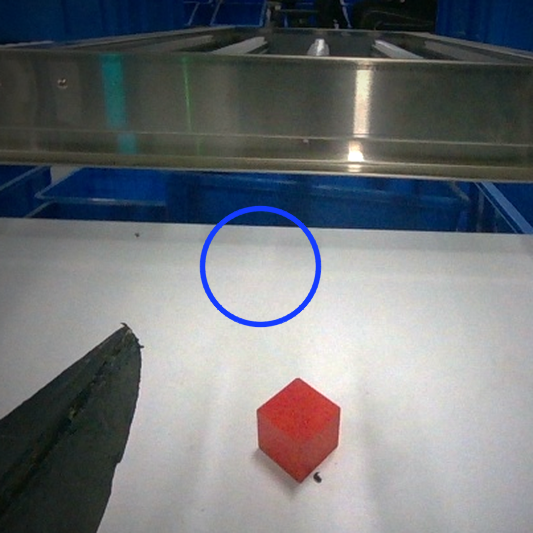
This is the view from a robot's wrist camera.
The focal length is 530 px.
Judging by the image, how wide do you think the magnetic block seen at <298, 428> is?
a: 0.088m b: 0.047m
b
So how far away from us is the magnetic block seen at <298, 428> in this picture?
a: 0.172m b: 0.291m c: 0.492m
b
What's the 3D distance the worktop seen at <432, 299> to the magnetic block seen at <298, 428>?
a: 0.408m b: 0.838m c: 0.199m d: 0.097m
c
